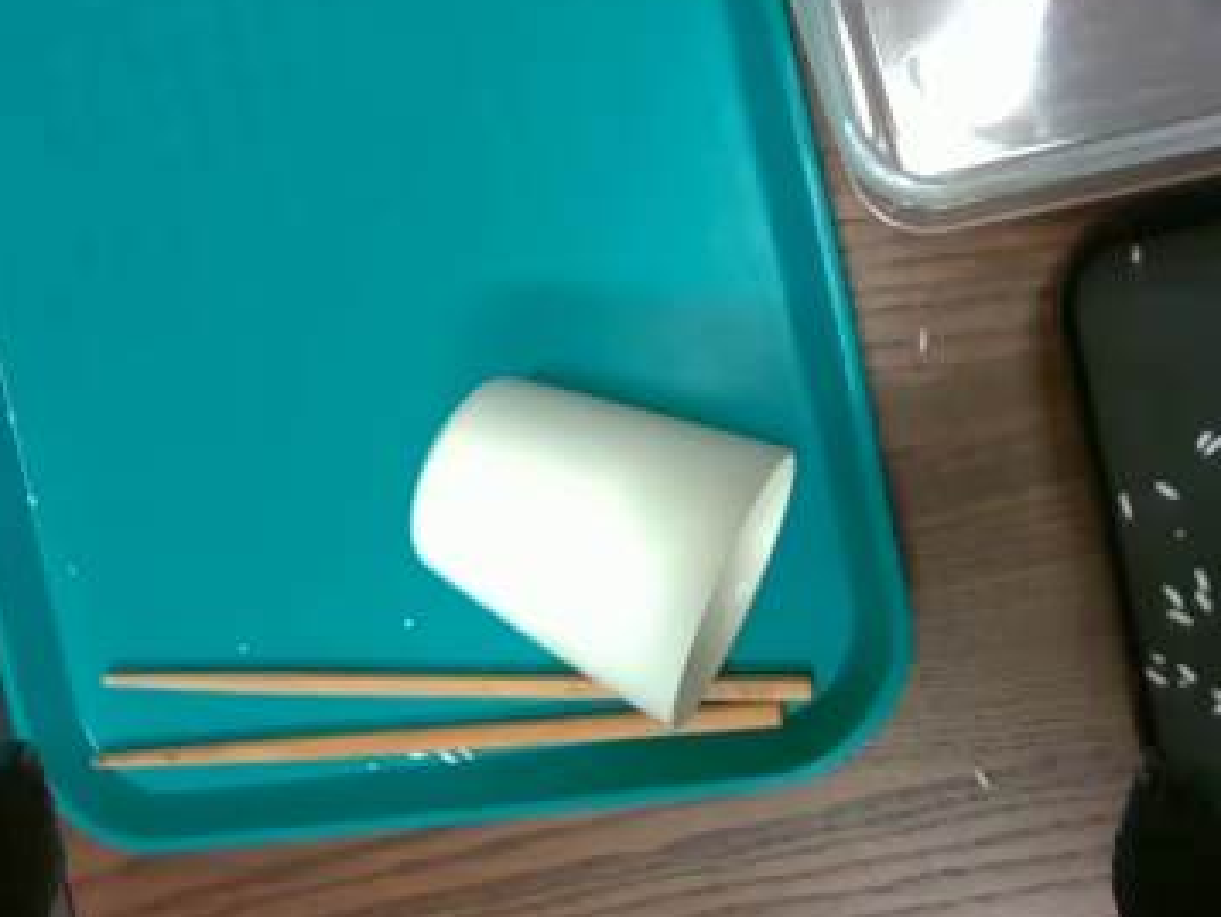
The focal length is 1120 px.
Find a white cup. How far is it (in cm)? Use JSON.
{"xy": [596, 518], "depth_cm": 27.1}
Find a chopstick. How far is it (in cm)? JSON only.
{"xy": [490, 730], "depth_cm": 34.5}
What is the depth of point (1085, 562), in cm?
30.1
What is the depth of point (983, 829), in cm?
31.4
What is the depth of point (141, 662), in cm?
38.4
